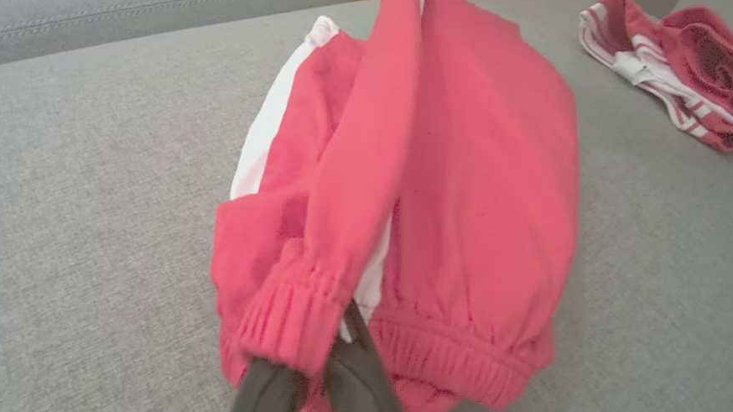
Which object lies further away from the lens, the surface at <589, 59> or the surface at <45, 138>? Reply in plain English.
=> The surface at <589, 59>, by depth.
Check: the surface at <244, 57> nearer than 12 cm to camera? (yes/no)
=> No.
How much distance separates the camera from the surface at <151, 265>? Reply in plain English.
=> Looks like 16.0 cm.
Which is the more distant of the surface at <705, 92> and the surface at <5, 95>? Reply in plain English.
=> The surface at <705, 92> is deeper.
